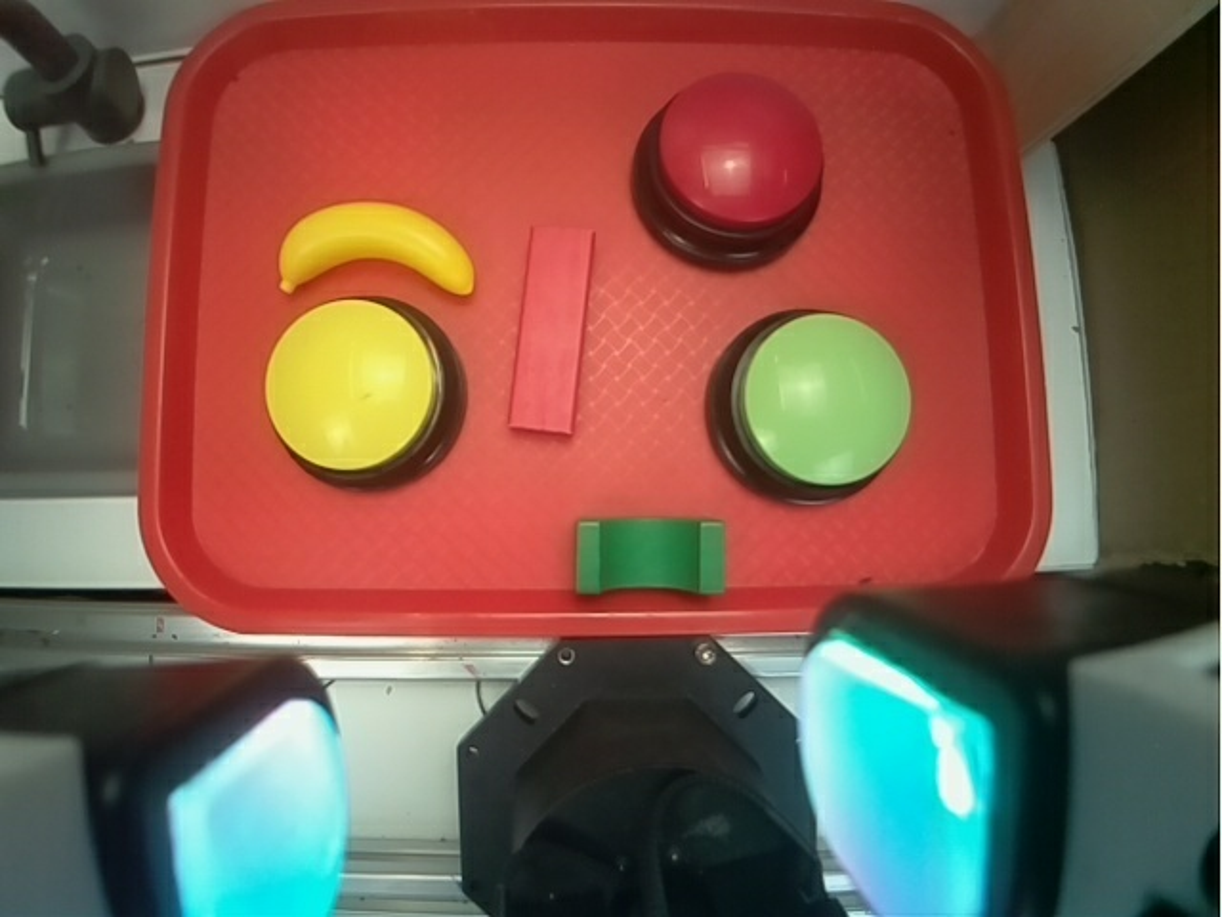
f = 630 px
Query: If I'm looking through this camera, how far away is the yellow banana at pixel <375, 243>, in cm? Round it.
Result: About 27 cm from the camera.
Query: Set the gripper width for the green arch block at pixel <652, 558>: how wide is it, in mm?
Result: Something like 30 mm.
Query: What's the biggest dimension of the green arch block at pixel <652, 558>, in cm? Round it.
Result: I make the green arch block at pixel <652, 558> about 6 cm.
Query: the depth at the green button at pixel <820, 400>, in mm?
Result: About 257 mm.
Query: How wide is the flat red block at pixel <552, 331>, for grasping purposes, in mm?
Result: roughly 28 mm
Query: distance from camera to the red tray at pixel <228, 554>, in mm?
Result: It's roughly 279 mm from the lens.
